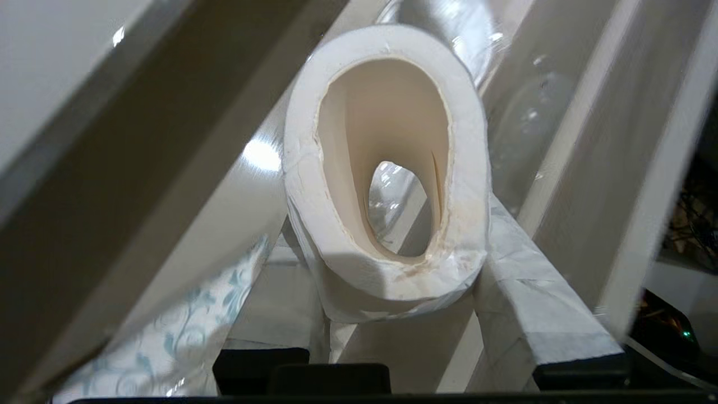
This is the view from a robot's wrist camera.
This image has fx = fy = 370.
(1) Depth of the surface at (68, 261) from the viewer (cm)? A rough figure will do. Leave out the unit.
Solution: 30
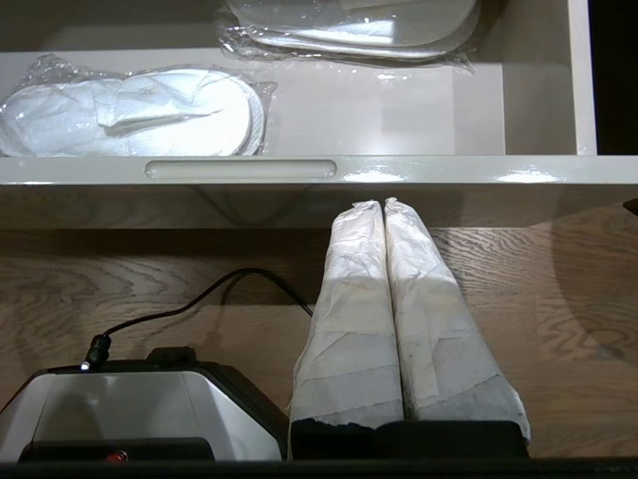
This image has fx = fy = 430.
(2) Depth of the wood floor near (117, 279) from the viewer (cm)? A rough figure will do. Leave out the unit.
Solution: 87
